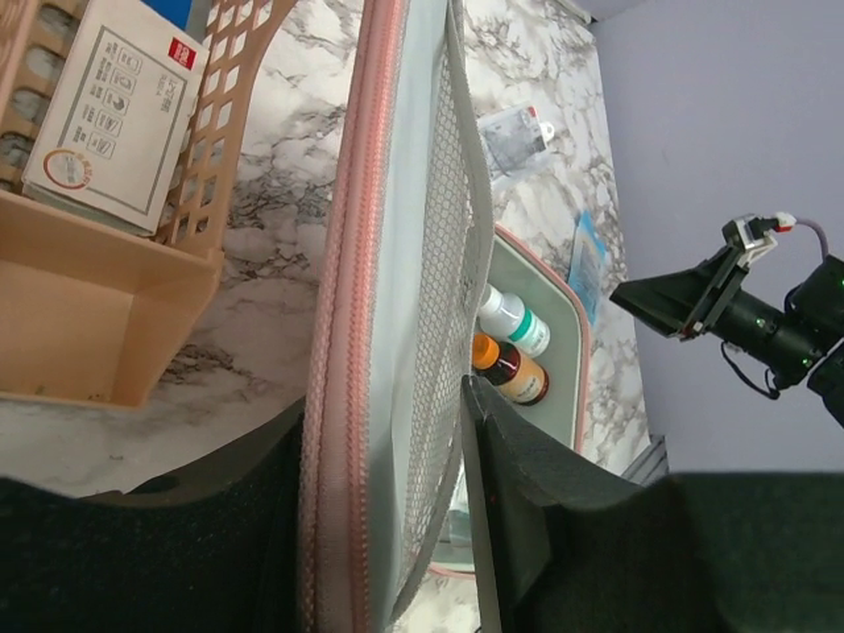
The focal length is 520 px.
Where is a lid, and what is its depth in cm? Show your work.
Pixel: (484, 348)
Endpoints: (485, 335), (485, 368)
Size in the image = 368 − 335 = 33 px
Real size ≈ 2.9 cm
Distance = focal length × real size / size in the image = 520 × 2.9 / 33 = 45.7 cm
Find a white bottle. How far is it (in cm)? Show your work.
Pixel: (505, 317)
Endpoints: (504, 338), (523, 303)
Size in the image = √((523 − 504)² + (338 − 303)²) = 40 px
Real size ≈ 3.7 cm
Distance = focal length × real size / size in the image = 520 × 3.7 / 40 = 48.1 cm
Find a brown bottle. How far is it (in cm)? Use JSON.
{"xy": [517, 375], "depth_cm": 47.2}
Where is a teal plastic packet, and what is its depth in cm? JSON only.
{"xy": [590, 251], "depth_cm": 73.5}
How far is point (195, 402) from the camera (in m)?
0.295
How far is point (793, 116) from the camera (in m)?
0.744
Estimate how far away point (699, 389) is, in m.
0.873
